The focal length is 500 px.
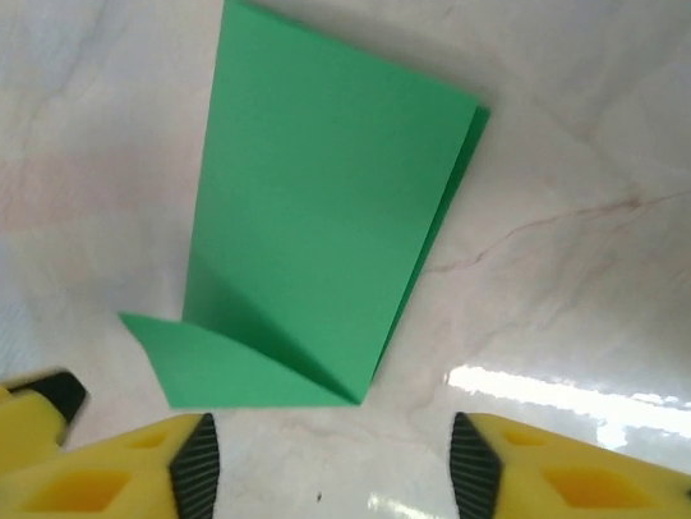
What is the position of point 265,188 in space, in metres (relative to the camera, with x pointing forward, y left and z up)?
(0.168, 0.027, 0.024)

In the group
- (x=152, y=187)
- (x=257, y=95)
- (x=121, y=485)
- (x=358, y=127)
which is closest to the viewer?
(x=121, y=485)

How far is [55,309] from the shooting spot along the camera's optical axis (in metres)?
0.337

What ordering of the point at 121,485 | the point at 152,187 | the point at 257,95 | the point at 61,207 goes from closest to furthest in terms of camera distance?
the point at 121,485 → the point at 257,95 → the point at 152,187 → the point at 61,207

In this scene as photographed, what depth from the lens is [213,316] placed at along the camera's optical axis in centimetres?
20.6

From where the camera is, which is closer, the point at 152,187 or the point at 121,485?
the point at 121,485

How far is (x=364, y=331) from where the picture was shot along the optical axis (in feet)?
0.510

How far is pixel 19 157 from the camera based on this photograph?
30.9 cm

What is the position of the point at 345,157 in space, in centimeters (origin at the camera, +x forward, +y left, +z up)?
(14.4, 0.0, 2.9)

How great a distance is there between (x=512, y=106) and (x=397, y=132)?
30mm

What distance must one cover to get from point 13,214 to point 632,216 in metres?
0.382

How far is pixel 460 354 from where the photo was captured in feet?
0.451

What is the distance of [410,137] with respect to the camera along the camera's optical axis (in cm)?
12.9

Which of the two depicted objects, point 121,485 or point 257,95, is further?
point 257,95

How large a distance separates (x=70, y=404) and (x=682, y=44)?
0.674 feet

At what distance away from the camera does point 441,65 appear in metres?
0.119

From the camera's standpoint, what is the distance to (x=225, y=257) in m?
0.192

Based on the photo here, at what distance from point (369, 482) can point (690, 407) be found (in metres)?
0.104

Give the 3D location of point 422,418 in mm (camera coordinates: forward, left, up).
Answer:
(152, -23, -48)

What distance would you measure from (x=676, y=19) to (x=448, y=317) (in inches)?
3.18

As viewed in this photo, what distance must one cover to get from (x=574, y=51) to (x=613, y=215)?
0.034m

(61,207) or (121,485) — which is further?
(61,207)

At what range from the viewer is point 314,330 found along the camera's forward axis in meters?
0.169
